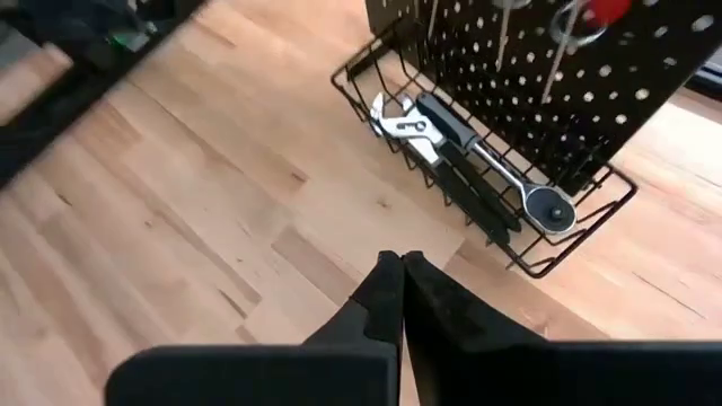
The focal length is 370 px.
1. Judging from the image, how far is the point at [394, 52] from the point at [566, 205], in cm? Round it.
28 cm
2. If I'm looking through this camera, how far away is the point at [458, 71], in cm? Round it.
36 cm
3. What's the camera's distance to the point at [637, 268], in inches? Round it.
13 in
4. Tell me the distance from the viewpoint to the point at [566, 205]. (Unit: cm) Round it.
32 cm
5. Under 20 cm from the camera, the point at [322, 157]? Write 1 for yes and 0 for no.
0
